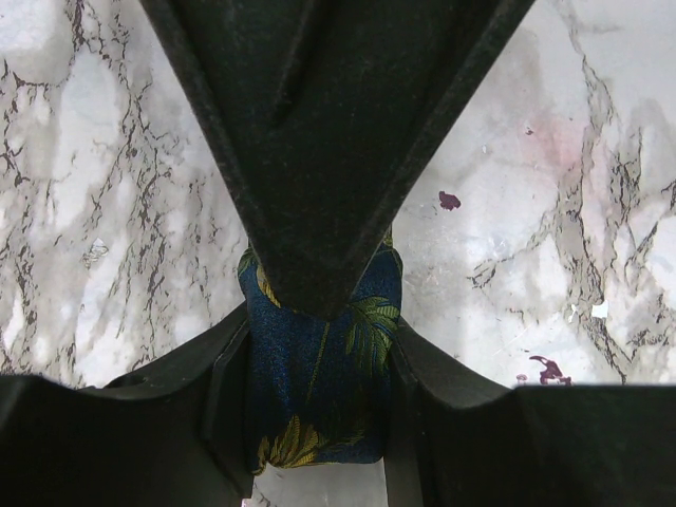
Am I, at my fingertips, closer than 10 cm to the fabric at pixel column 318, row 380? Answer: yes
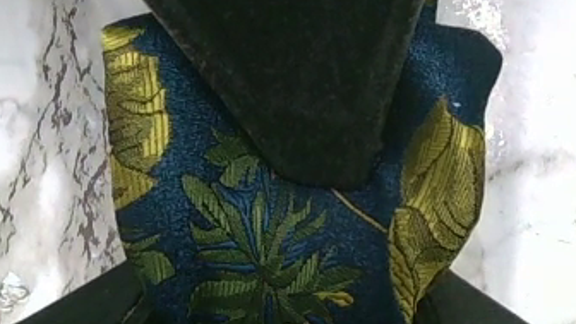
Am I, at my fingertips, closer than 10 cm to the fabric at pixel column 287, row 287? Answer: yes
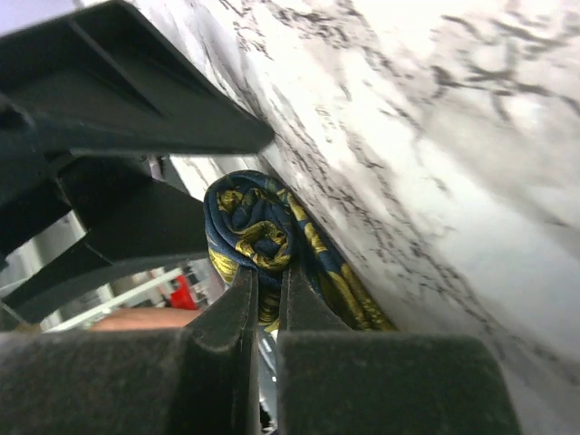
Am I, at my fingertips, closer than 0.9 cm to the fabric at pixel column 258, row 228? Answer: no
